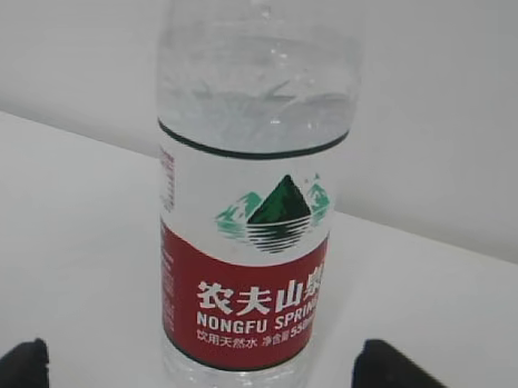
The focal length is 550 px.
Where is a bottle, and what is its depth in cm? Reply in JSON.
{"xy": [259, 75], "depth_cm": 15.3}
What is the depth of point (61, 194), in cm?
38.4
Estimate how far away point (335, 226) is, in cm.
36.3
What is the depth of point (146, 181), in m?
0.403
